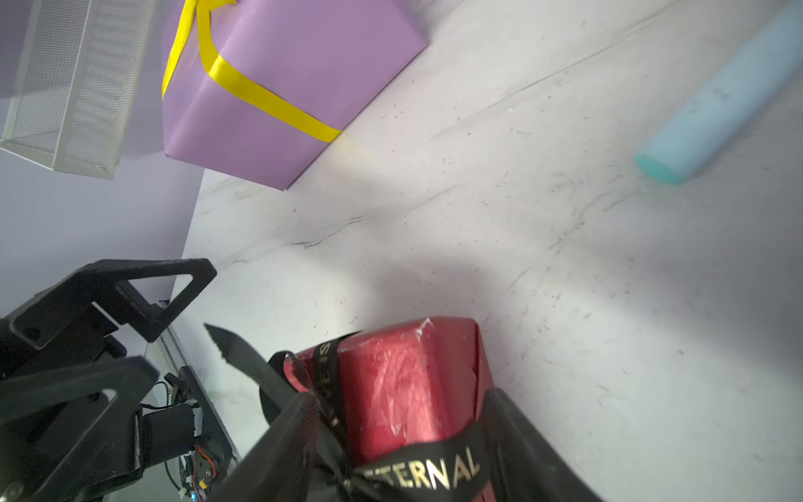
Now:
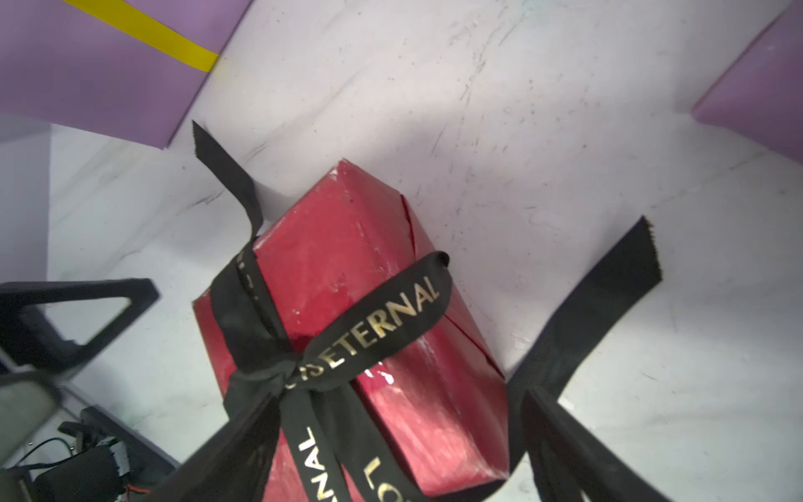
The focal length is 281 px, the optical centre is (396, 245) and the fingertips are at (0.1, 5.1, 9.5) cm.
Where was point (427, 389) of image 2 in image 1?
out of view
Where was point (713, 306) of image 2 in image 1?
out of view
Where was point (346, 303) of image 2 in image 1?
[400, 446]
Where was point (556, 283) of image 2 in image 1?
[614, 480]
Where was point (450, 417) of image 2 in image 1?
out of view
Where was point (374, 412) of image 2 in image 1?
out of view
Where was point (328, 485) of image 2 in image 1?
out of view
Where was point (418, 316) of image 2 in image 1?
[451, 492]
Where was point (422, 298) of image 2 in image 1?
[459, 474]
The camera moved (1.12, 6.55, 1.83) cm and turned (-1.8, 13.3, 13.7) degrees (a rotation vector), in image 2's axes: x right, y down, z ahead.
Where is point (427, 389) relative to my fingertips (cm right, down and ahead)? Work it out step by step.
Match in image 1: out of view, so can't triangulate
Depth ≈ 11.1 cm
Right of the camera ≈ 1.2 cm
Down from the camera ≈ 5.3 cm
Offset = (right, down, depth) - fingertips = (1.2, 5.3, 11.1) - (0.1, 5.1, 9.5) = (1.1, 0.2, 1.6) cm
Would closing now pinch that exact spot? maybe
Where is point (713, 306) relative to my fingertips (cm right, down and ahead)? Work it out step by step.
Match in image 1: out of view, so can't triangulate
Depth ≈ 13.6 cm
Right of the camera ≈ 15.4 cm
Down from the camera ≈ 2.8 cm
Offset = (right, down, depth) - fingertips = (15.4, 2.8, 13.6) - (0.1, 5.1, 9.5) = (15.3, -2.3, 4.1) cm
Would closing now pinch that exact spot? no
